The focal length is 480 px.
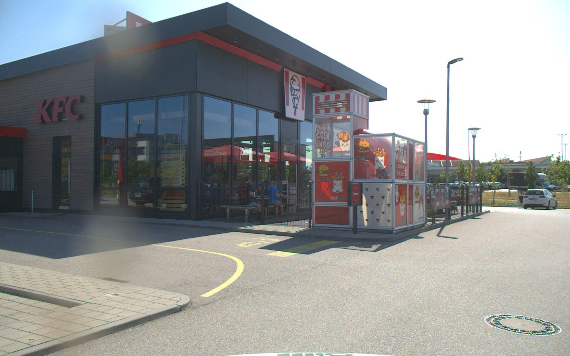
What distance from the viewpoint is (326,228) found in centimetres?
1356

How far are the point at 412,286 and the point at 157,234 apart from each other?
763 cm

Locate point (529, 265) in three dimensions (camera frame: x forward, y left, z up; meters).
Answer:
(9.02, -4.51, -1.62)

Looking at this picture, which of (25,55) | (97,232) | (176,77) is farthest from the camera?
(25,55)

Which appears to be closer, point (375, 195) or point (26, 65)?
point (375, 195)

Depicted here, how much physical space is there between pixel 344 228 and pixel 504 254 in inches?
174

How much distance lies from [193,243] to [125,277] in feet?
12.1

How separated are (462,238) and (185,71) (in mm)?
10027

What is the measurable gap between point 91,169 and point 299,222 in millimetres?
8596

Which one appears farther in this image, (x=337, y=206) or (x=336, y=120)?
(x=336, y=120)

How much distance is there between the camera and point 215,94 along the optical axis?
54.4 ft

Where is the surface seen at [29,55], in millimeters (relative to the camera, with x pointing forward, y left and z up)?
(19330, 10490, 4609)

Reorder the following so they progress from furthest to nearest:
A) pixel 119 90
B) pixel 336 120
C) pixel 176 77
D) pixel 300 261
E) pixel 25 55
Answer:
1. pixel 25 55
2. pixel 119 90
3. pixel 176 77
4. pixel 336 120
5. pixel 300 261

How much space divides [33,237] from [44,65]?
1031cm

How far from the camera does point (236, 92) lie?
17.7m

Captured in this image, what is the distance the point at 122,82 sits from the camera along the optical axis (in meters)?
17.6

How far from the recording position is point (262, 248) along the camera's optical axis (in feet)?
33.8

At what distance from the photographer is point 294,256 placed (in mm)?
9454

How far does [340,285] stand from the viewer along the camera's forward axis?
273 inches

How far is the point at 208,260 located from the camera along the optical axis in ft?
28.5

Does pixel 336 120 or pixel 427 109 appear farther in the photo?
pixel 427 109

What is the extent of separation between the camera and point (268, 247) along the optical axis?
34.3 feet

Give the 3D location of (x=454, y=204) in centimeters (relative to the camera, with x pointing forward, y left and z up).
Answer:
(2172, -749, -126)
